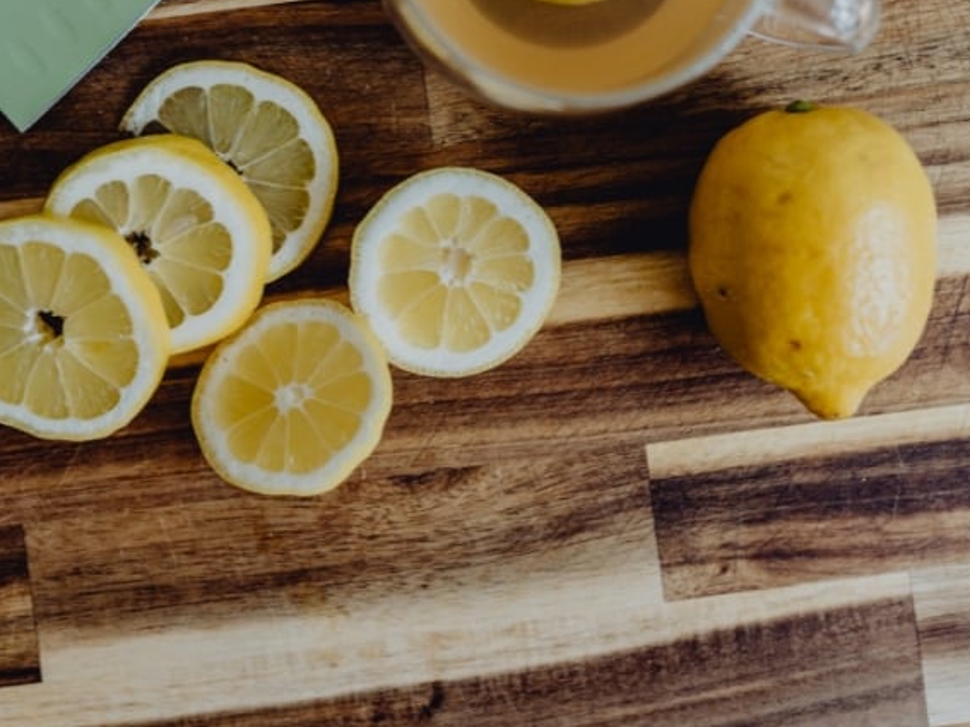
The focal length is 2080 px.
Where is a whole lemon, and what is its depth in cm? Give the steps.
Position in the image: (815, 250)
Edge pixels: (798, 103), (835, 414)
Span in pixels = √((835 - 798)² + (414 - 103)²) = 313 px
Real span ≈ 7.8 cm
Distance from the camera = focal length × real span / span in pixels = 2080 × 7.8 / 313 = 51.8 cm
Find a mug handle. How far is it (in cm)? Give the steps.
Position in the image: (820, 12)
Edge pixels: (758, 19), (880, 14)
Span in pixels = √((880 - 758)² + (19 - 14)²) = 122 px
Real span ≈ 2.9 cm
Distance from the camera = focal length × real span / span in pixels = 2080 × 2.9 / 122 = 49.4 cm
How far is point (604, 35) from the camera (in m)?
0.520
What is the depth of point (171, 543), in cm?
56.7
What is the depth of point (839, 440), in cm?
56.9
